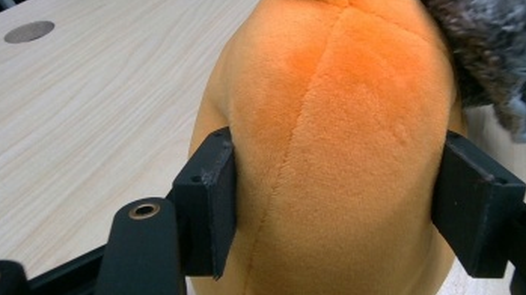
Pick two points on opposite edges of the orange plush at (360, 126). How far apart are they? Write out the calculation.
Real span: about 8.4 cm
Edge pixels: (195, 126), (461, 126)
Apparent span = 461 - 195 = 266 px
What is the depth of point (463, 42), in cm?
9.0
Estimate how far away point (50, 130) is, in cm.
24.6
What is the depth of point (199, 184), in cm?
6.7
